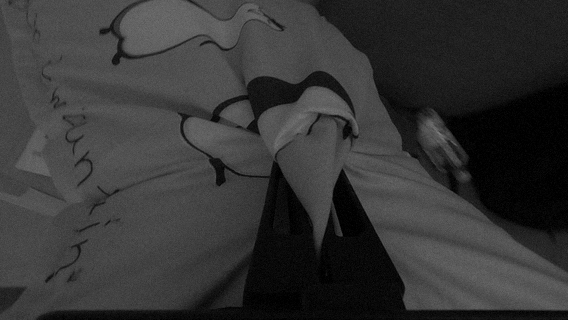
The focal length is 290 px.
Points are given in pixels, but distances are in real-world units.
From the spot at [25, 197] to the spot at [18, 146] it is 7.9 cm.
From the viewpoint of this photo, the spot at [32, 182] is 41.8 cm away.
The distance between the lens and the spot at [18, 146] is 42.6 cm.
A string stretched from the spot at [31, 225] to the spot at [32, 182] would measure 6.3 cm.
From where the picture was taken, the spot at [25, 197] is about 41.1 cm away.
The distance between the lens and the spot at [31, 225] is 40.5 cm.
